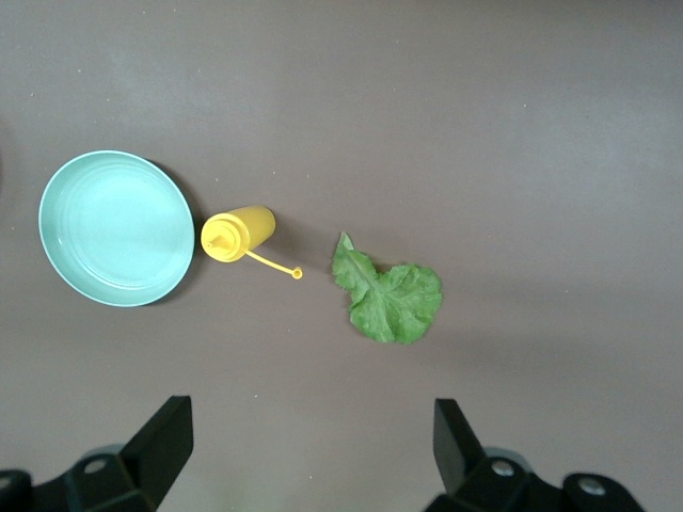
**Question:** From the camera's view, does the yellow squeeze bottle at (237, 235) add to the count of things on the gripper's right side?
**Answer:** no

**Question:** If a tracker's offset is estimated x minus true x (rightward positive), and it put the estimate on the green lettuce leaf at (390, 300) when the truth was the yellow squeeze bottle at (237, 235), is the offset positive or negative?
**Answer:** positive

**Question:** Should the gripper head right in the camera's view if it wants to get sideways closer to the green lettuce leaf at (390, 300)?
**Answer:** yes

